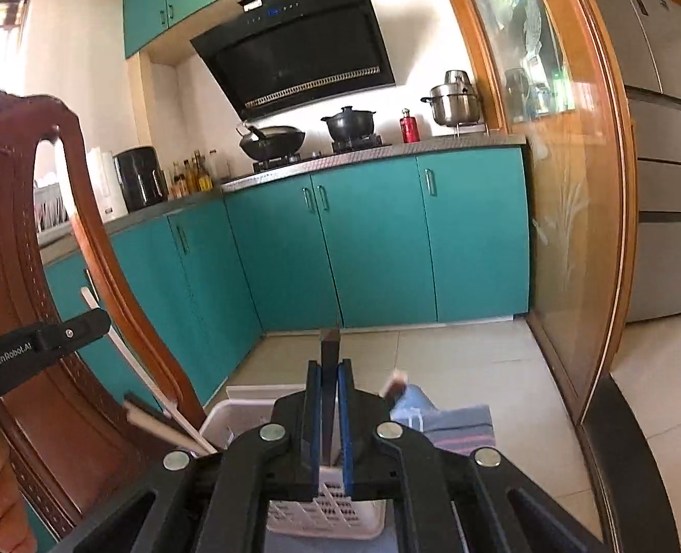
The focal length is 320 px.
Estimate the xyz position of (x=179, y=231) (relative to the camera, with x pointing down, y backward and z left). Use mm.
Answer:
(-166, -1027, 579)

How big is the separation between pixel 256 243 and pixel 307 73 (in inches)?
35.65

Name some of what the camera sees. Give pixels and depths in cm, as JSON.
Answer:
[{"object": "dark chopstick", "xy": [329, 346], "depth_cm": 12.4}]

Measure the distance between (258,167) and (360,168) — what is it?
0.555 meters

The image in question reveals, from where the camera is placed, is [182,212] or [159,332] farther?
[182,212]

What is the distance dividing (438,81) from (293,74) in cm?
73.5

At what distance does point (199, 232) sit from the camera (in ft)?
3.723

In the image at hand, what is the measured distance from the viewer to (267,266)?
1.381 m

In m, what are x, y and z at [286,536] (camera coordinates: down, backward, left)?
(0.279, -0.250, 0.056)

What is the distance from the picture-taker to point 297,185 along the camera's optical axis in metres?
1.215

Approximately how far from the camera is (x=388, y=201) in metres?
1.164

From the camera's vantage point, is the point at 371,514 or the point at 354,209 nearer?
the point at 371,514

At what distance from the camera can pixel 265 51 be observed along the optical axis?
48.67 inches

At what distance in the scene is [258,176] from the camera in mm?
1219

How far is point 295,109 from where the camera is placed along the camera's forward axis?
5.052 ft

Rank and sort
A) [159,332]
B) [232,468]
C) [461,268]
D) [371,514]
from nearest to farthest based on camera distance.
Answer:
1. [232,468]
2. [371,514]
3. [159,332]
4. [461,268]

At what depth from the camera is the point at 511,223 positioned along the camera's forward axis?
108.0 centimetres

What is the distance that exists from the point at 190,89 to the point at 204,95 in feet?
0.438
